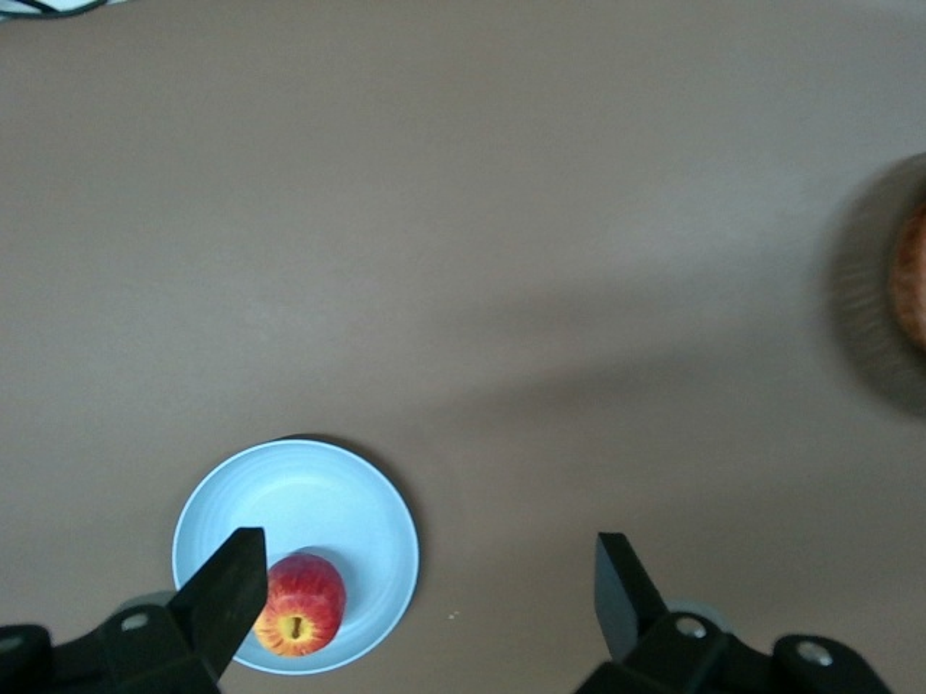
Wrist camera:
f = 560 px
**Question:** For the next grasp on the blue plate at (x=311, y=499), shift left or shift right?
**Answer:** Left!

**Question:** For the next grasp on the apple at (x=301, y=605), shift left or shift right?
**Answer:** Left!

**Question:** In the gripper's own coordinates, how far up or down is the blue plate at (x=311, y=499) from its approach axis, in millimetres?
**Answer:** Shift 89 mm down.

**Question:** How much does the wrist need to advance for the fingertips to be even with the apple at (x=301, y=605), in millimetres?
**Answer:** That'd be 247 mm.

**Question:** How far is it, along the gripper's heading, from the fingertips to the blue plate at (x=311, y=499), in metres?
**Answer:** I'd say 0.305 m.

